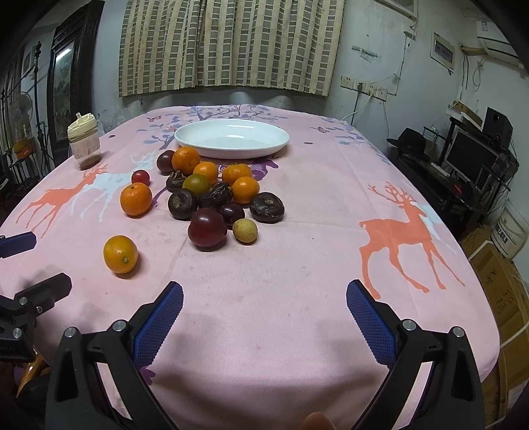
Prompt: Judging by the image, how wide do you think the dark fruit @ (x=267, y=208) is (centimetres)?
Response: Close to 4.1 cm.

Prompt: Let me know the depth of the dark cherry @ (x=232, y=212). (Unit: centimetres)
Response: It's 21.7 cm away.

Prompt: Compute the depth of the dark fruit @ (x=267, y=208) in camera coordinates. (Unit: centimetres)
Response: It's 23.4 cm away.

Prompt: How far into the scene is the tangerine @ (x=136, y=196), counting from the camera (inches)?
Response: It's roughly 8.3 in from the lens.

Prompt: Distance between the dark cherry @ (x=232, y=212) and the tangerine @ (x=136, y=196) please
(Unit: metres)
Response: The distance is about 0.123 m.

